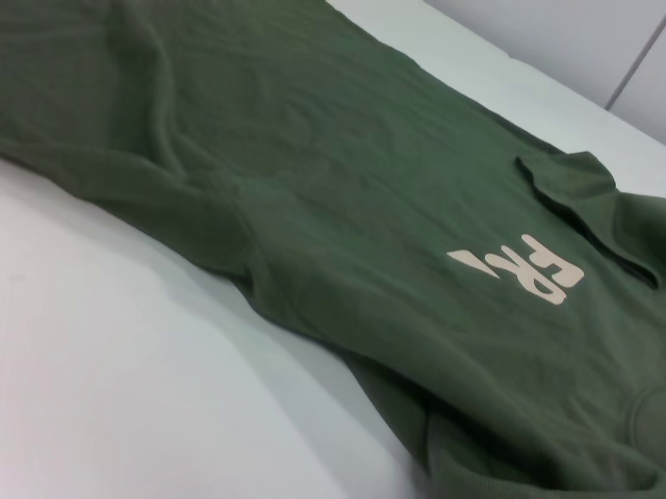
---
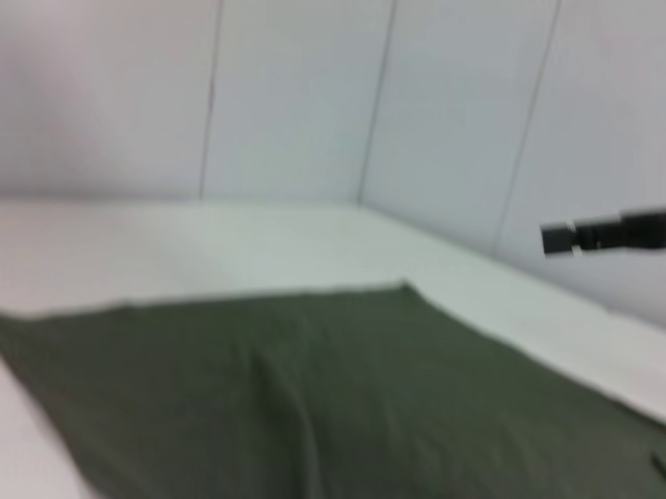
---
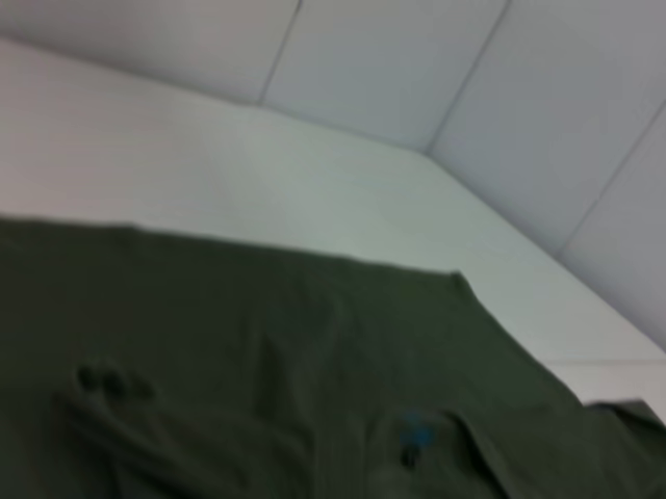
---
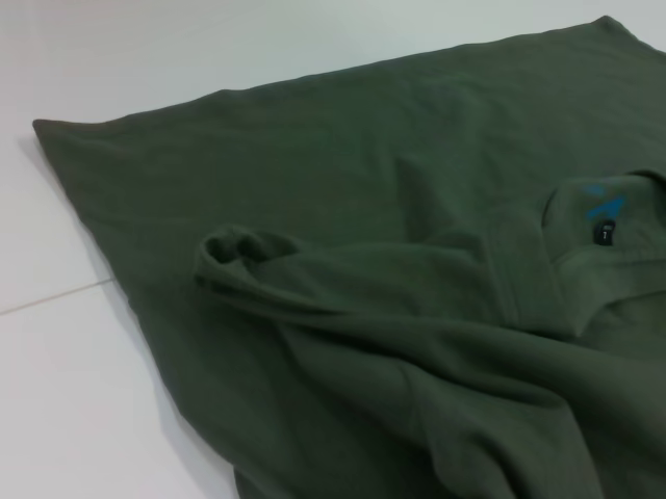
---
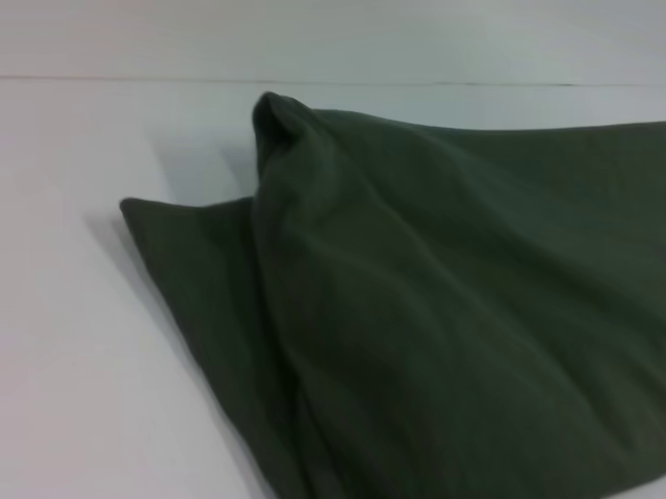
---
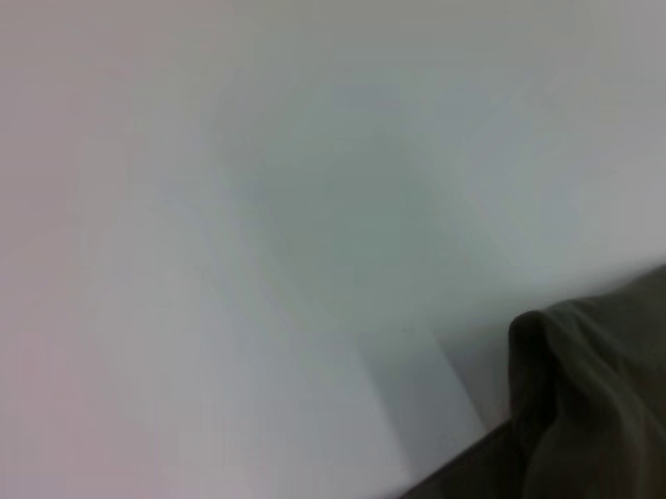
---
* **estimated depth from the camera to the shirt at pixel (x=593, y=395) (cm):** 19.4
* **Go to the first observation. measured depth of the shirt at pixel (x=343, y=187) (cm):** 38.9
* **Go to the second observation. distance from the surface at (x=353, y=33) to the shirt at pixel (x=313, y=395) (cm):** 86.9
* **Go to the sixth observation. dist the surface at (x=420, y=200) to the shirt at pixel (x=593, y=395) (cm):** 12.2
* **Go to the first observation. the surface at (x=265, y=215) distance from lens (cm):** 28.5
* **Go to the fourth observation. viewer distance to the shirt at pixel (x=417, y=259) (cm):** 32.6
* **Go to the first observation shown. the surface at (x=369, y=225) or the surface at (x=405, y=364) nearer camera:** surface at (x=405, y=364)
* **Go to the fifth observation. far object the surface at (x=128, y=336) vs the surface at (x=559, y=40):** surface at (x=559, y=40)
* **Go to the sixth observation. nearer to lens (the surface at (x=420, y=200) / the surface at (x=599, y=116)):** surface at (x=420, y=200)
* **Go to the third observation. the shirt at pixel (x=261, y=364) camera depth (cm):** 43.4
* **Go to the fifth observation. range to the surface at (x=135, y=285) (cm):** 25.8
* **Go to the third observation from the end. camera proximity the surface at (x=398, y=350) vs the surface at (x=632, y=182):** surface at (x=398, y=350)
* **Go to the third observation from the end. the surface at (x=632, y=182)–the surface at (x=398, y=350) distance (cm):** 20.5
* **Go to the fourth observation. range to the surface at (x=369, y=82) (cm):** 49.6
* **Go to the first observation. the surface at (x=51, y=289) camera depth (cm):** 23.9
